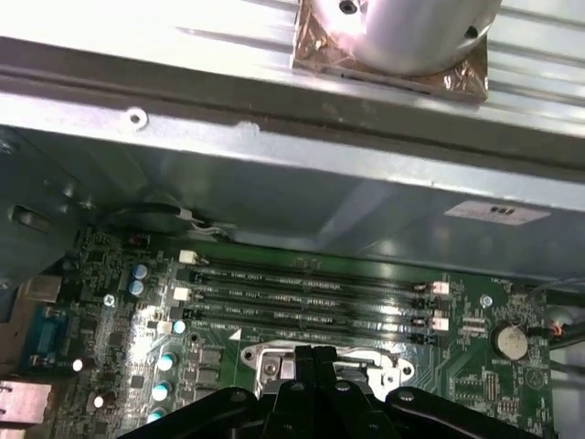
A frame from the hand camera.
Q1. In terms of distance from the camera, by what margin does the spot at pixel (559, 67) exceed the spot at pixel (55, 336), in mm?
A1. 117 mm

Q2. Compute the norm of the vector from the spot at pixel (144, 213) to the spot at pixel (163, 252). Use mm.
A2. 46 mm

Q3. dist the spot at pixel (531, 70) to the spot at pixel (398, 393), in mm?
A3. 317 mm

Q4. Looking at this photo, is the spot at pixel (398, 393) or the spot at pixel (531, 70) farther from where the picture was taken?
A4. the spot at pixel (531, 70)

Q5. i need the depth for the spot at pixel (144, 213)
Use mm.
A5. 175 mm

